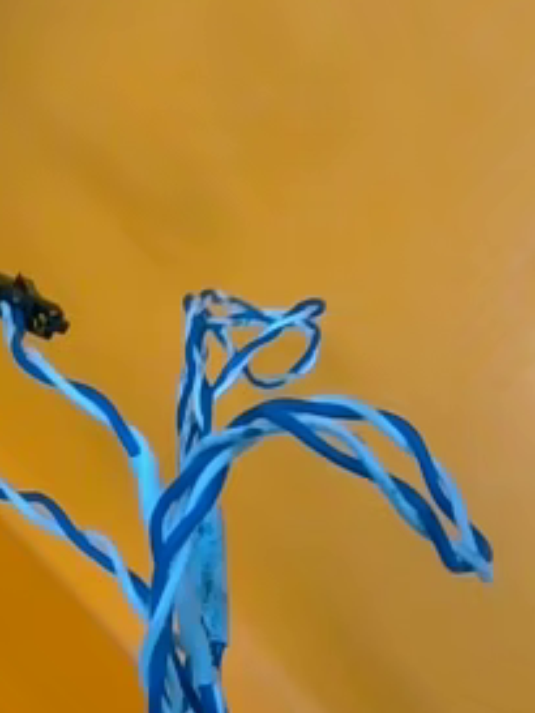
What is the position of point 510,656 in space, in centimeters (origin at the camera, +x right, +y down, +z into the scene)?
(5.8, 7.2, 24.8)

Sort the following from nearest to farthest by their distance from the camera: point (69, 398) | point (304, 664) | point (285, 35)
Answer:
point (285, 35), point (69, 398), point (304, 664)

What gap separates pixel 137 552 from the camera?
0.235 metres

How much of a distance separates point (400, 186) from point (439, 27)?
0.031 meters

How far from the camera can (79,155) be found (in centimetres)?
20.6

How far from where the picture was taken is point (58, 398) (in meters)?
0.222

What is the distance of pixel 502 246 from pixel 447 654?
0.327ft

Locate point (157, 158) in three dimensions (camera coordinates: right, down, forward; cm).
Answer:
(-2.2, -3.9, 20.6)

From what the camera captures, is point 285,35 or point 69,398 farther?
point 69,398

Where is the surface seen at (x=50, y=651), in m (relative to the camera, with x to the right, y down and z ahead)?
(-0.047, 0.064, 0.219)

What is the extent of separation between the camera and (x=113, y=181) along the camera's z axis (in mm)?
207

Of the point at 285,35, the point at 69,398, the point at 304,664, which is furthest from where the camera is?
the point at 304,664

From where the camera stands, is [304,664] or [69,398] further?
[304,664]

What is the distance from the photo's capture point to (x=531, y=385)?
224 mm

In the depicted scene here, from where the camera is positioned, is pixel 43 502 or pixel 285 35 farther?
pixel 43 502

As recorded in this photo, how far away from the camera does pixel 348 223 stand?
211mm

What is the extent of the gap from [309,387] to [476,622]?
7.3 centimetres

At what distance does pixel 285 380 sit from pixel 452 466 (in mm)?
43

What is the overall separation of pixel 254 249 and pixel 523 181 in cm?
5.5

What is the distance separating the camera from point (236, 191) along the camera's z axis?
0.685ft

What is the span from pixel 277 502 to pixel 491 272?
0.069 meters

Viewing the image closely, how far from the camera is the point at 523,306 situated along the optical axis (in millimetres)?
218

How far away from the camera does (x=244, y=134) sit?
205mm
